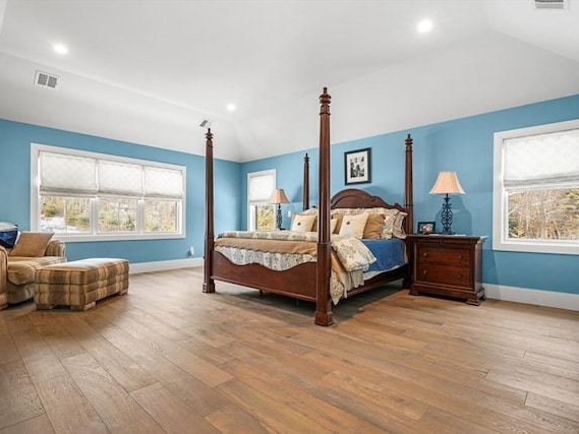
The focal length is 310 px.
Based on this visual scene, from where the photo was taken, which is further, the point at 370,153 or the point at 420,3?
the point at 370,153

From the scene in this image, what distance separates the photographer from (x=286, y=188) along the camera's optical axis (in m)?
6.25

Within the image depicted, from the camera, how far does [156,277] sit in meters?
5.02

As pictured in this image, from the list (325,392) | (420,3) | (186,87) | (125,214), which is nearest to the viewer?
(325,392)

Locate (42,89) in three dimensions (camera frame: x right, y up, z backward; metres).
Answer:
(-3.29, 1.69, -4.01)

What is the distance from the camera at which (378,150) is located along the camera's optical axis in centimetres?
494

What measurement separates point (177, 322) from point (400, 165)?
12.3 ft

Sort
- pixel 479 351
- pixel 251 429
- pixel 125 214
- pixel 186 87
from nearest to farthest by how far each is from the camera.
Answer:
pixel 251 429, pixel 479 351, pixel 186 87, pixel 125 214

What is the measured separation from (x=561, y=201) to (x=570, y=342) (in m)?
1.87

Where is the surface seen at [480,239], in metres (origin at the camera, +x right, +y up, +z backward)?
(2.24, -0.26, -3.64)

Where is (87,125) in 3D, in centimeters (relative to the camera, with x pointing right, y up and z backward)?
(-316, 143, -471)

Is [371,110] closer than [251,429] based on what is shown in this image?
No

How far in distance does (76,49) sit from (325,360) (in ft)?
13.0

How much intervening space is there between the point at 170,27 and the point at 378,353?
11.3ft

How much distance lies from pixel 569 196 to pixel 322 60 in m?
3.23

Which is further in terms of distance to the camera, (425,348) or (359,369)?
(425,348)

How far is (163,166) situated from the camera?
19.0 ft

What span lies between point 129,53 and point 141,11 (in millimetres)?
789

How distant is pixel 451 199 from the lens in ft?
14.0

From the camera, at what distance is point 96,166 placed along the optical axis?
5000 mm

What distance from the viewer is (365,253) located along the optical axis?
325cm

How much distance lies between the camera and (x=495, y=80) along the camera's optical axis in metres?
3.60

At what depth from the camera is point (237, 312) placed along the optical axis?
3.17 meters
